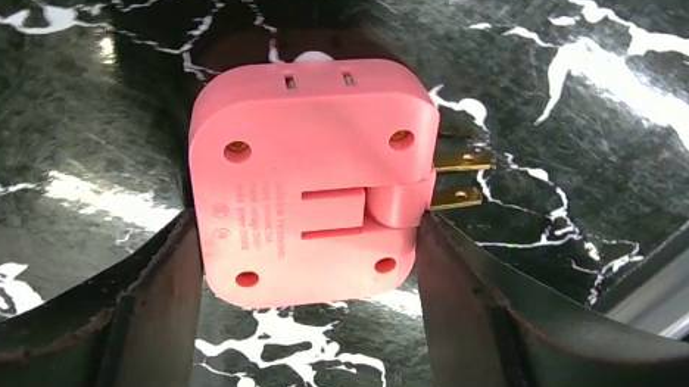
> Say whether the pink power strip @ (314,175) is less than 2 inches from the pincer tips.
Yes.
